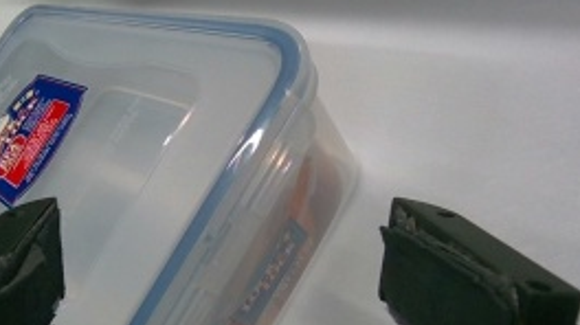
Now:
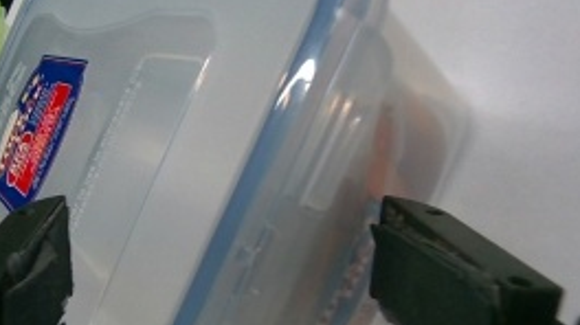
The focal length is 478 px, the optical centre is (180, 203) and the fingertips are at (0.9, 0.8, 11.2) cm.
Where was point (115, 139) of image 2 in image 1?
[110, 152]
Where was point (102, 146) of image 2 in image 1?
[96, 157]
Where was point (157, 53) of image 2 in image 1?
[150, 95]
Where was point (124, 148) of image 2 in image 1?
[117, 160]
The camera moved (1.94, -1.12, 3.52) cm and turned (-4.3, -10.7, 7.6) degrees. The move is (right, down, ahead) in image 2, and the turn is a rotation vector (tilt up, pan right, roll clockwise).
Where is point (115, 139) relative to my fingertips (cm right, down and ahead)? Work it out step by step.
Same point in image 1: (110, 152)
Lens distortion: small
Corrected for the turn = (110, 152) rotated by (4.3, 10.7, -7.6) degrees = (191, 120)
Parallax in x = 191 − 115 = 76 px
Pixels from centre = 191 − 180 = 11 px
Depth = (focal length × move right − pixels from centre × move ahead) / parallax = (478 × 1.94 − 11 × 3.52) / 76 = (927.32 − 38.72) / 76 = 888.6 / 76 = 11.7 cm
Right of the camera = (x − centre x) × depth / focal length = (115 − 180) × 11.7 / 478 = -1.6 cm
Down from the camera = (y − centre y) × depth / focal length = (139 − 203) × 11.7 / 478 = -1.6 cm
From the fingertips = (right, down, depth) − fingertips = (-1.6, -1.6, 11.7) − (0.9, 0.8, 11.2) = (-2.5, -2.4, 0.5) cm
Between the fingers? no
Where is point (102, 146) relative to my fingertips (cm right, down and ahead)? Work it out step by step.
Same point in image 1: (96, 157)
Lens distortion: small
Corrected for the turn = (96, 157) rotated by (4.3, 10.7, -7.6) degrees = (178, 127)
Parallax in x = 178 − 102 = 76 px
Pixels from centre = 178 − 180 = -2 px
Depth = (focal length × move right − pixels from centre × move ahead) / parallax = (478 × 1.94 − (-2) × 3.52) / 76 = (927.32 − (-7.04)) / 76 = 934.36 / 76 = 12.3 cm
Right of the camera = (x − centre x) × depth / focal length = (102 − 180) × 12.3 / 478 = -2.0 cm
Down from the camera = (y − centre y) × depth / focal length = (146 − 203) × 12.3 / 478 = -1.5 cm
From the fingertips = (right, down, depth) − fingertips = (-2.0, -1.5, 12.3) − (0.9, 0.8, 11.2) = (-2.9, -2.3, 1.1) cm
Between the fingers? no
